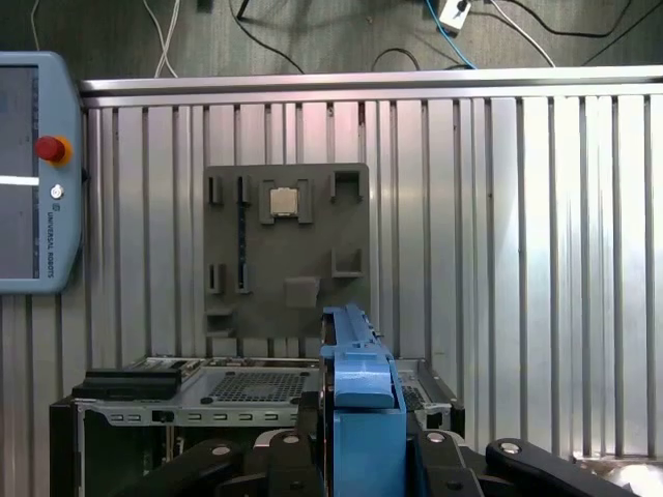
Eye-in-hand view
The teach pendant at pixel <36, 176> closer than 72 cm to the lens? yes
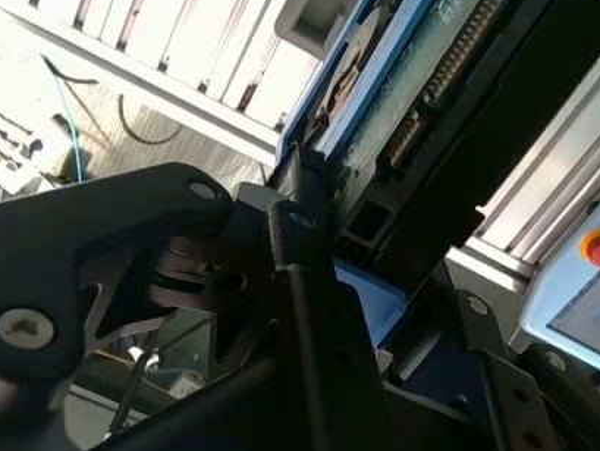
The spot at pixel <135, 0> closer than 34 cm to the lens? no
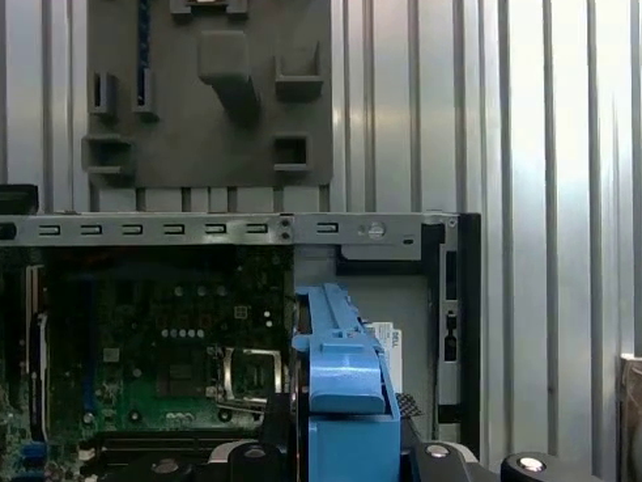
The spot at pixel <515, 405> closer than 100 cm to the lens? yes
